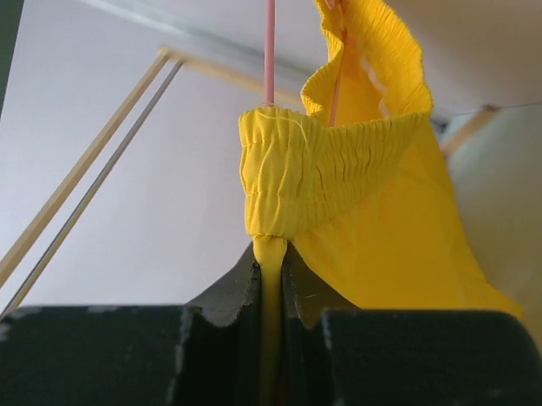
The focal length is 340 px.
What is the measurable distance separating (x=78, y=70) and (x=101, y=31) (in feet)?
0.33

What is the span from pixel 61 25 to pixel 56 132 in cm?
23.0

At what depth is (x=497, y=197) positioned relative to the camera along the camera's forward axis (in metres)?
0.50

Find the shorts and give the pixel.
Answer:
[341,168]

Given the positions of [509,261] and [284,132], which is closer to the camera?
[284,132]

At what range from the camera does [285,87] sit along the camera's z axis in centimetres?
75.0

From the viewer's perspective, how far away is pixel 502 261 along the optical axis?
0.44 metres

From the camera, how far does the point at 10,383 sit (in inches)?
1.19

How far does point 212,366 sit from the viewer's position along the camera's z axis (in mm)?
38

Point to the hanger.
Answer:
(270, 47)

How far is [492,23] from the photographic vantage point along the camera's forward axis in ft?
1.15

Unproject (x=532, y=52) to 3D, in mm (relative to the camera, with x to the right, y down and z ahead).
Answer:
(294, -170, 374)

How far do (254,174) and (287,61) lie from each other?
0.68 metres

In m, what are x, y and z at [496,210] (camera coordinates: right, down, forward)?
(0.331, 0.011, 0.489)

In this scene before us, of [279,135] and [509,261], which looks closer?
[279,135]

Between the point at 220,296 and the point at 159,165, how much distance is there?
745mm

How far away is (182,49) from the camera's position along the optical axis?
29.27 inches

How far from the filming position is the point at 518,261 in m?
0.42

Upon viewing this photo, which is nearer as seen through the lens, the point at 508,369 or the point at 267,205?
the point at 508,369
